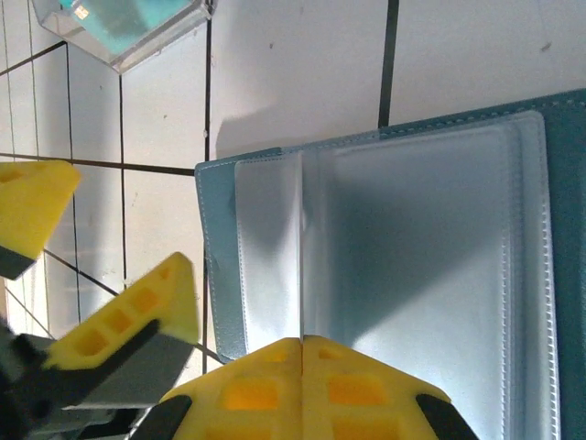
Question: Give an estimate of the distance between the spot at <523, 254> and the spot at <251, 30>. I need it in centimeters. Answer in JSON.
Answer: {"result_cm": 14.0}

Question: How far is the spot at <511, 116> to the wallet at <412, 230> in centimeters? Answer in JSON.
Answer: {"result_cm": 3.9}

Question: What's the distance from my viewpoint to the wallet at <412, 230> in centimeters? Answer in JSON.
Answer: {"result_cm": 10.7}

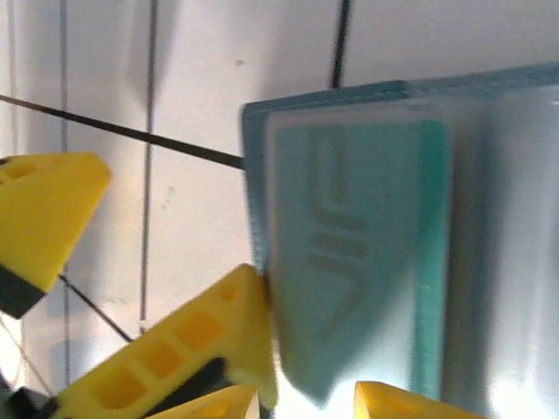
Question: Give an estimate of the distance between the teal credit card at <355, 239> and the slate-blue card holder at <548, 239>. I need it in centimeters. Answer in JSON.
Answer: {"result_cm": 3.9}

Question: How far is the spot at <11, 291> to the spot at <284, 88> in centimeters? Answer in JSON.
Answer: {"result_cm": 14.3}

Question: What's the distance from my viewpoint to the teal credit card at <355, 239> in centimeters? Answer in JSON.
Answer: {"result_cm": 10.7}

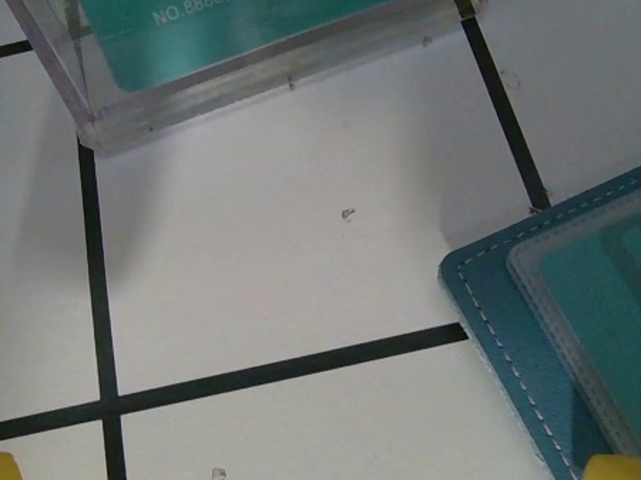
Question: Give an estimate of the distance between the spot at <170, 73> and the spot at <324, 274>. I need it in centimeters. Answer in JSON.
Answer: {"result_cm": 5.9}

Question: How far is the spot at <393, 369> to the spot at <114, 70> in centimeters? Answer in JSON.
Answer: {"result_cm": 9.0}

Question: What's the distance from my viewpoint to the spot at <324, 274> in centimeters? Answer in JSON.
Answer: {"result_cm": 12.2}

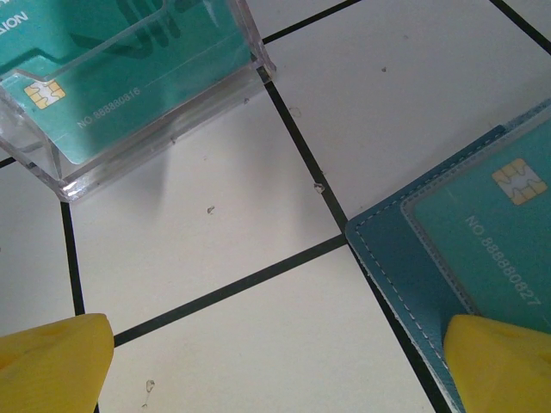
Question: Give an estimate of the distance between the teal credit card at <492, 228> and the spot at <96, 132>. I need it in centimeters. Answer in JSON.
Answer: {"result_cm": 14.2}

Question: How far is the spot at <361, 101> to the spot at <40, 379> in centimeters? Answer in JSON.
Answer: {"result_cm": 13.0}

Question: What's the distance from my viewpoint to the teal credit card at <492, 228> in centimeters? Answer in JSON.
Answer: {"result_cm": 9.7}

